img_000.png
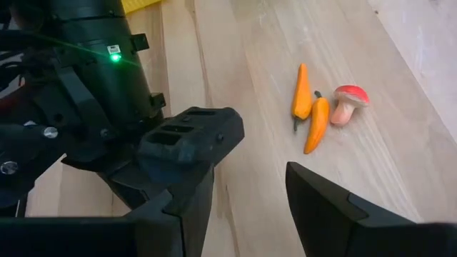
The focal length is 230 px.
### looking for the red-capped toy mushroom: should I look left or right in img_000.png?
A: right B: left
A

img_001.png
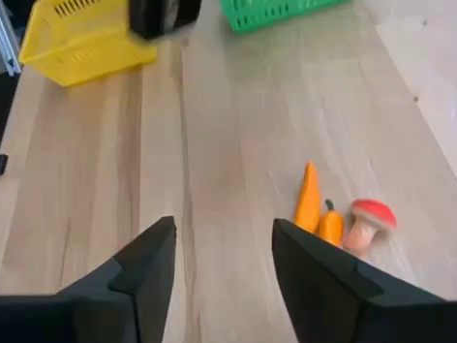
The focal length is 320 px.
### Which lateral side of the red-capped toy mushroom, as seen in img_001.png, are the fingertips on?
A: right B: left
B

